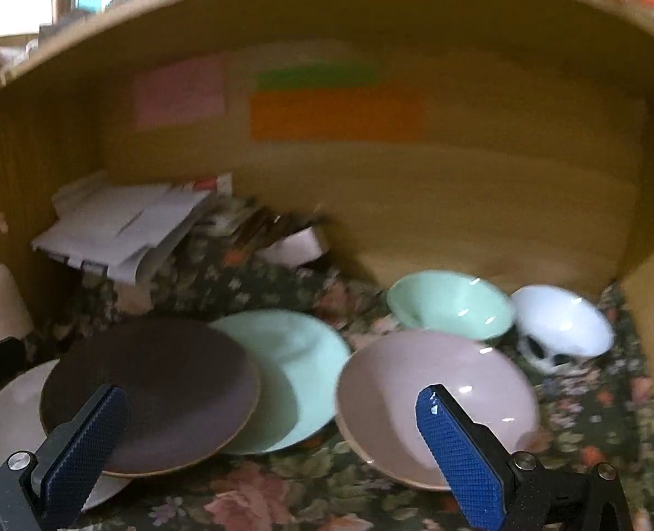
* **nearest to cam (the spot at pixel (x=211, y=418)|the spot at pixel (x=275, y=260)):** The spot at pixel (x=211, y=418).
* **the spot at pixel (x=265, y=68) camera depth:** 0.36 meters.
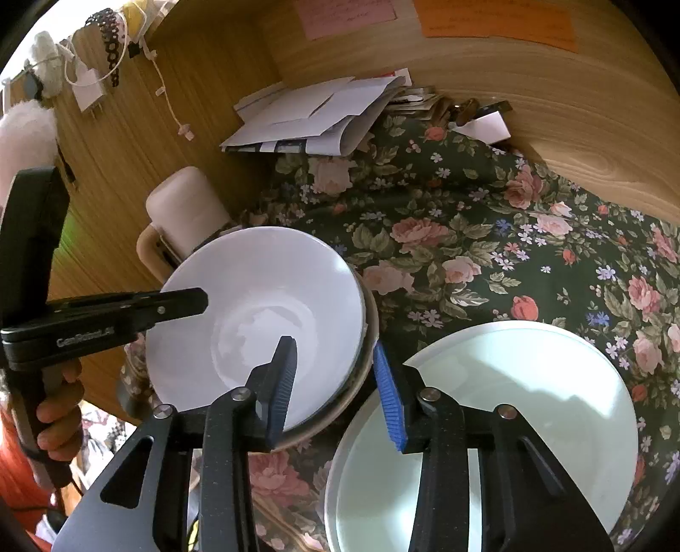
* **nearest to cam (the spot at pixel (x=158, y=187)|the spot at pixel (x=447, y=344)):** The spot at pixel (x=447, y=344).
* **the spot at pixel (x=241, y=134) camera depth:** 0.29 meters.
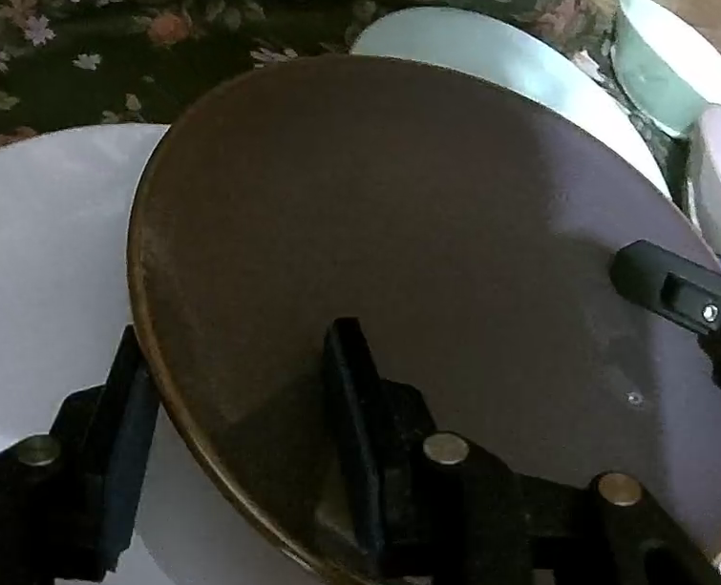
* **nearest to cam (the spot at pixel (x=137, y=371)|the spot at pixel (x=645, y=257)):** The spot at pixel (x=137, y=371).
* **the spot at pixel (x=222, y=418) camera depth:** 0.11 meters.
